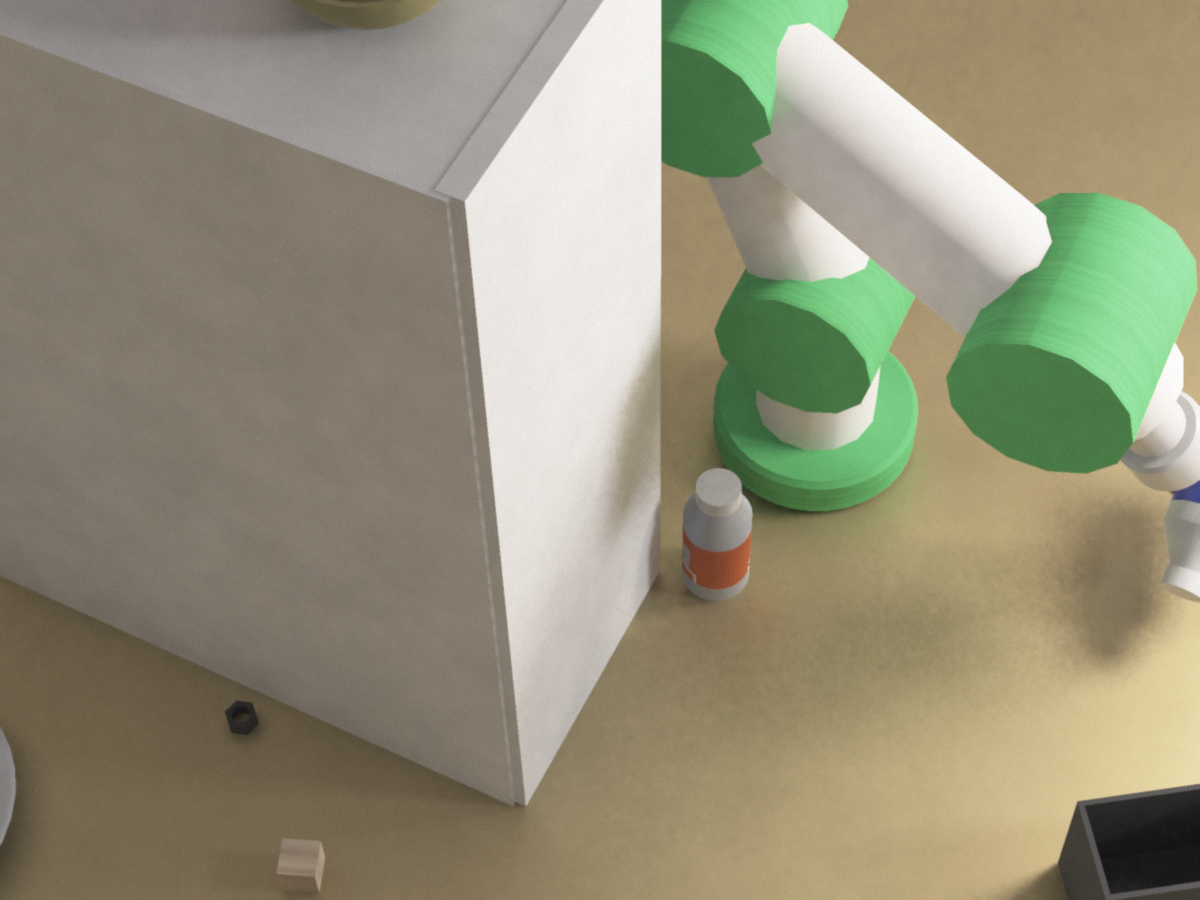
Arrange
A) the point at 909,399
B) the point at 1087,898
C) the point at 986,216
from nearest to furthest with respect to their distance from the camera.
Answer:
the point at 986,216 → the point at 1087,898 → the point at 909,399

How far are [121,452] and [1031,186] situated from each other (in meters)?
0.777

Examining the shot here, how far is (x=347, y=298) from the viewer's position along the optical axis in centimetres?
117.0

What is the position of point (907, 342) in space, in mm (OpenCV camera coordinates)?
(226, -79, 1768)

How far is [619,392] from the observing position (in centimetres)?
140.6

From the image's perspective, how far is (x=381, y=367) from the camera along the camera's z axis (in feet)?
3.955

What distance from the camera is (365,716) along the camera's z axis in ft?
5.117

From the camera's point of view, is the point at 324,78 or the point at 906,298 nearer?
the point at 324,78

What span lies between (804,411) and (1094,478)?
0.223 m

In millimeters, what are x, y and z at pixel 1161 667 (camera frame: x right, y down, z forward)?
(376, 146, 1609)

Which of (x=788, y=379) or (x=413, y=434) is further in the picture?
(x=788, y=379)

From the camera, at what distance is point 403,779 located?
1.573 meters

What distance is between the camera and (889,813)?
5.093 feet

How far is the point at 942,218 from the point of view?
136.2 centimetres

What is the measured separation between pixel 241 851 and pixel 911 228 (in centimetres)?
58.8

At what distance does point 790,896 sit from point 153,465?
0.482 metres

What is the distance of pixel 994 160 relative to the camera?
186.7 cm
